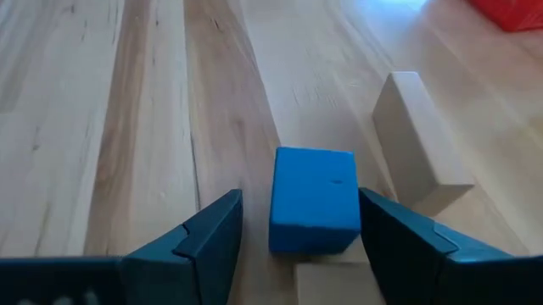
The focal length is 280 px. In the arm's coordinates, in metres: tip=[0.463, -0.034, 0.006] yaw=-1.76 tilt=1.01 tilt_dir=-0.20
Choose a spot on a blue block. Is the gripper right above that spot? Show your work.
Blue block: at (312, 199)
Spot straight below the gripper: (302, 200)
Error right in the picture ≈ 0.002 m
Error up in the picture ≈ -0.008 m
Picture right, in the arm's axes = (cos(yaw), sin(yaw)) = (cos(-1.76), sin(-1.76)) = (-0.188, -0.982)
Picture up, in the arm's axes = (-sin(yaw), cos(yaw)) = (0.982, -0.188)
Move = error right · picture right + error up · picture up = 0.002 · (-0.188, -0.982) + (-0.008) · (0.982, -0.188) = (-0.008, 0.000) m
Goal = tip + move = (0.463, -0.034) + (-0.008, 0.000) = (0.455, -0.034) m
Length of the move = √((-0.008)² + 0.000²) = 0.008 m
Lined up (within 0.02 m)? 0.008 < 0.02, so yes
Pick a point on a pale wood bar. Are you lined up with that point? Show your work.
Pale wood bar: at (420, 139)
Spot straight below the gripper: (302, 200)
Error right in the picture ≈ 0.047 m
Error up in the picture ≈ 0.020 m
Picture right, in the arm's axes = (cos(yaw), sin(yaw)) = (cos(-1.76), sin(-1.76)) = (-0.188, -0.982)
Picture up, in the arm's axes = (-sin(yaw), cos(yaw)) = (0.982, -0.188)
Move = error right · picture right + error up · picture up = 0.047 · (-0.188, -0.982) + 0.020 · (0.982, -0.188) = (0.011, -0.050) m
Goal = tip + move = (0.463, -0.034) + (0.011, -0.050) = (0.474, -0.084) m
Length of the move = √(0.011² + (-0.050)²) = 0.051 m
Lined up (within 0.02 m)? 0.051 ≥ 0.02, so no
